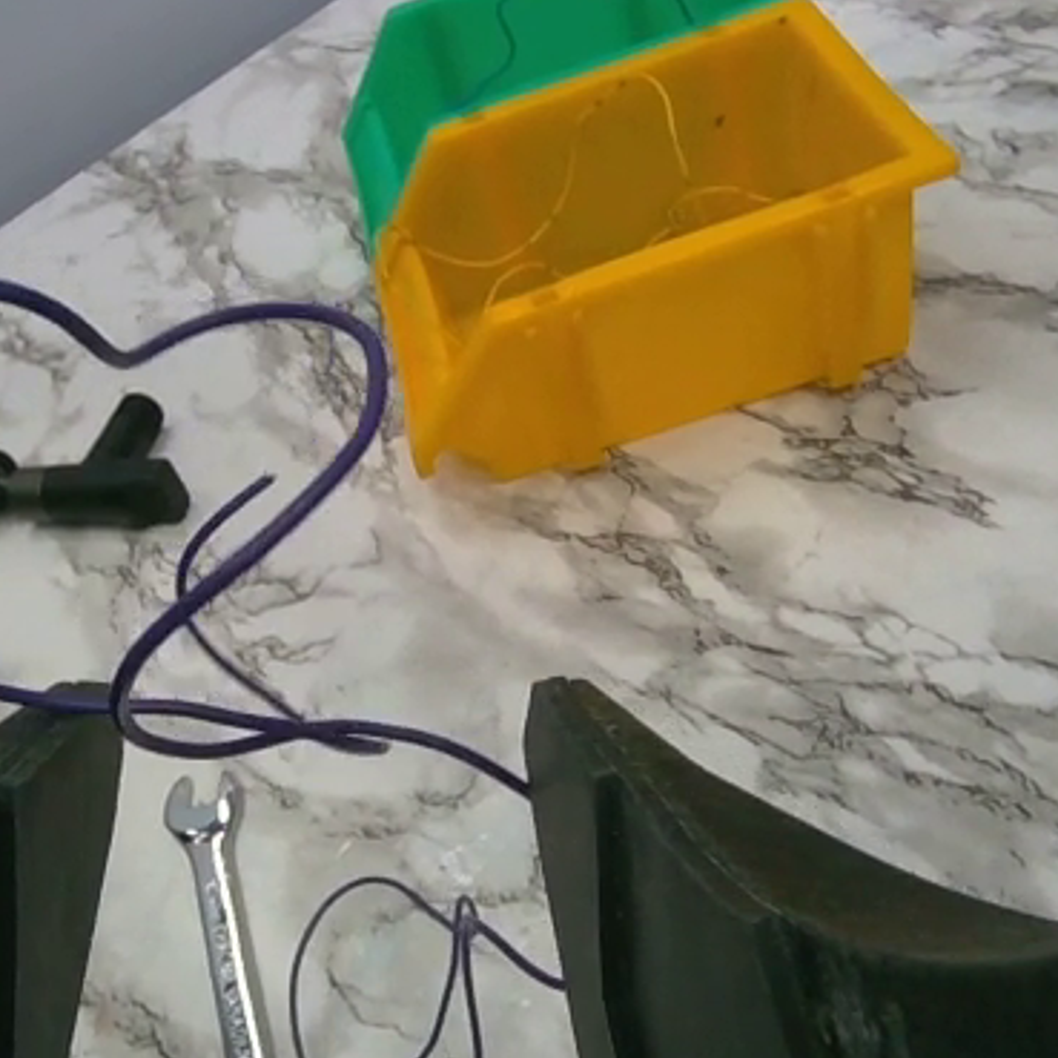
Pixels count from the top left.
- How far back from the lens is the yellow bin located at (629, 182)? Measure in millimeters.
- ~429 millimeters
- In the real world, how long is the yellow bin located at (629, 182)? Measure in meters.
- ~0.192 meters
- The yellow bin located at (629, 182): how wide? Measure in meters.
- ~0.131 meters
